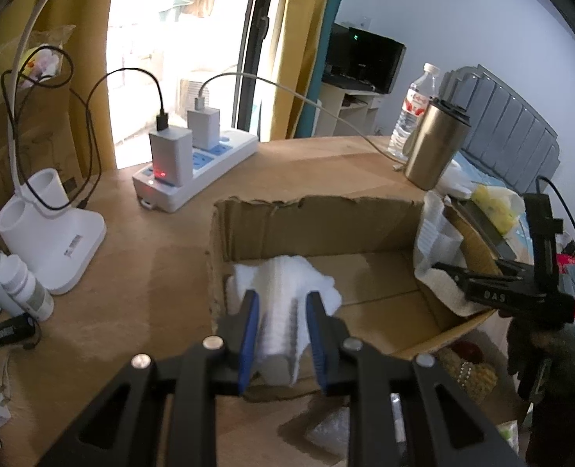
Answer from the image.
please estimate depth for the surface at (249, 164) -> Roughly 0.334 m from the viewpoint.
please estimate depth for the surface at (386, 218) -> Roughly 0.216 m from the viewpoint.
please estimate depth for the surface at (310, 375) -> Roughly 0.147 m from the viewpoint.
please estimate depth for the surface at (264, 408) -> Roughly 0.130 m from the viewpoint.
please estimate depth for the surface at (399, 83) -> Roughly 1.565 m from the viewpoint.
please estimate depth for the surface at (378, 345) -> Roughly 0.173 m from the viewpoint.
